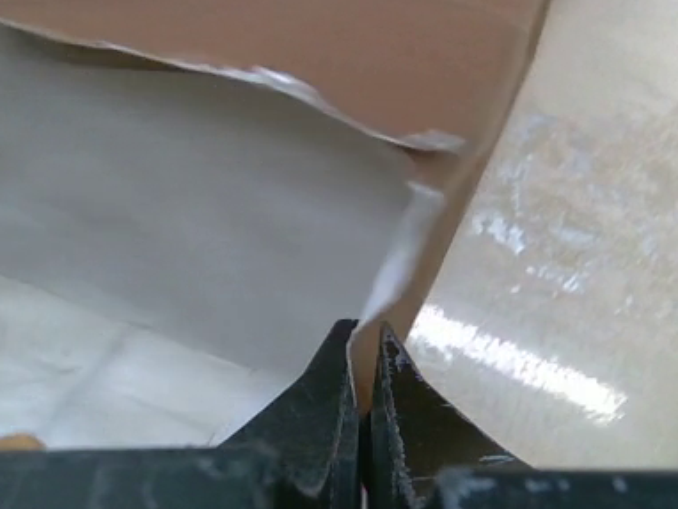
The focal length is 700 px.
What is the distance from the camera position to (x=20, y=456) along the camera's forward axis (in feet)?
0.112

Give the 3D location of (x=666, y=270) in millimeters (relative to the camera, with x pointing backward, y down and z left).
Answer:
(-342, 8, -165)

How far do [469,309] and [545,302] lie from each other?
0.038m

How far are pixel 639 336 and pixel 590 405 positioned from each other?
0.043 meters

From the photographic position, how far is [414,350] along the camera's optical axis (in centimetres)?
33.6

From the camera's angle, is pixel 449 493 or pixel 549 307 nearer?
pixel 449 493

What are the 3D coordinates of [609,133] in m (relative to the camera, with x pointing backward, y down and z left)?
(-0.358, -0.063, -0.142)

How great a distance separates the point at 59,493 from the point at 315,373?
0.077 metres

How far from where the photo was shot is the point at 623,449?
32.4cm

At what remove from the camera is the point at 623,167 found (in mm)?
354

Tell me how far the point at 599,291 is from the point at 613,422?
6.4cm

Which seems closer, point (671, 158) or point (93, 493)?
point (93, 493)

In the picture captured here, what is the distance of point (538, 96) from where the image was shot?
36.3cm

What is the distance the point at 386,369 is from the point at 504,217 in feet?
0.833

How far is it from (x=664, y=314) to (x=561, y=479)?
1.118 feet

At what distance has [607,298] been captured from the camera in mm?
340

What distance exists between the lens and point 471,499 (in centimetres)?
3.2

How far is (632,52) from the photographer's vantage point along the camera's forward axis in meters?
0.368

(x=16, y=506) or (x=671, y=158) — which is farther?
(x=671, y=158)

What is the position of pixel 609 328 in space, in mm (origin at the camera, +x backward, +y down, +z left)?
(-337, 37, -133)

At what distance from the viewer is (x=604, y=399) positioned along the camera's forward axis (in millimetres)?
330
